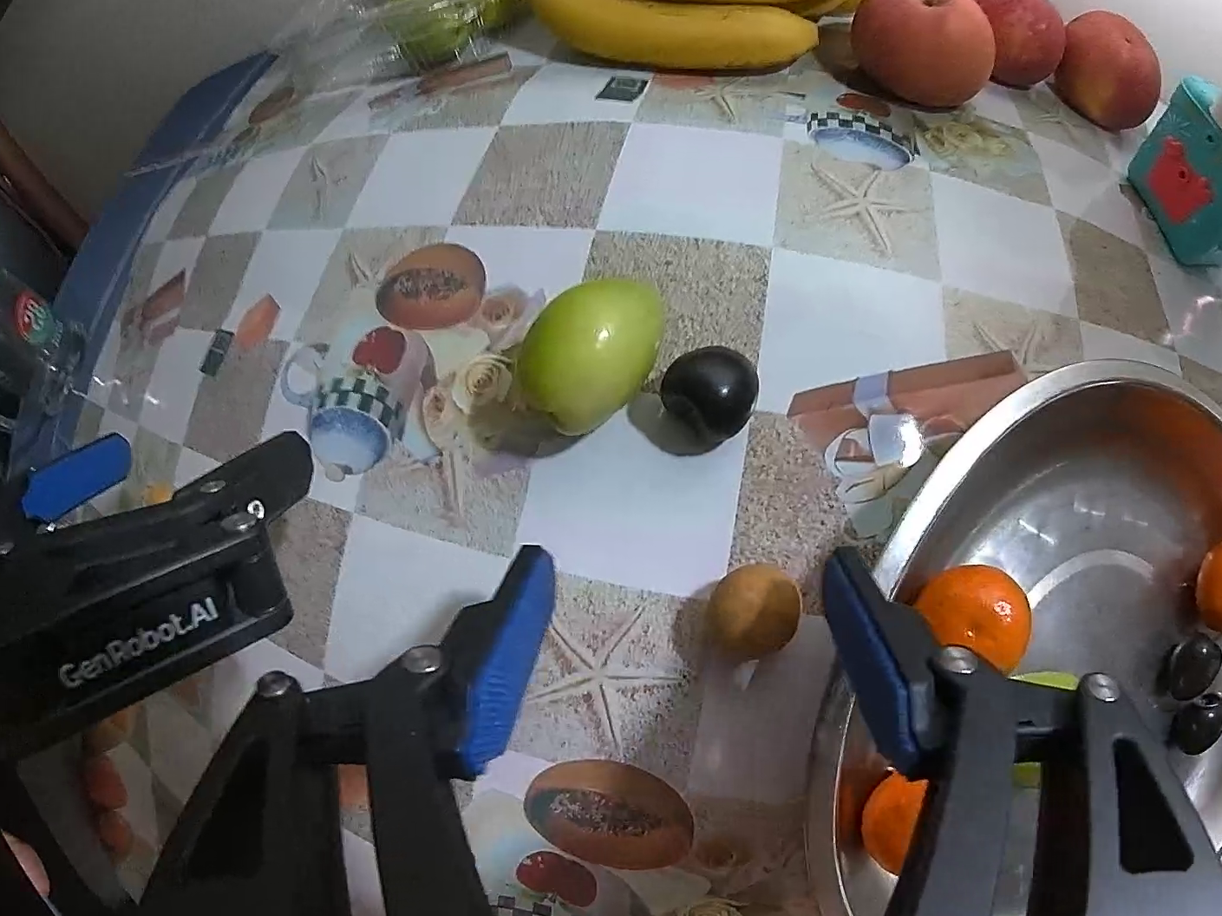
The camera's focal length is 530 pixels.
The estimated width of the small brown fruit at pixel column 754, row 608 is 1.1 in.
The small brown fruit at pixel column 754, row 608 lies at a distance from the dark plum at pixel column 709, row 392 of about 2.4 in.
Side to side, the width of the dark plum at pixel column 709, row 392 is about 1.1 in.
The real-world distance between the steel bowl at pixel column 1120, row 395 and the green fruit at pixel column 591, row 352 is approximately 6.9 in.
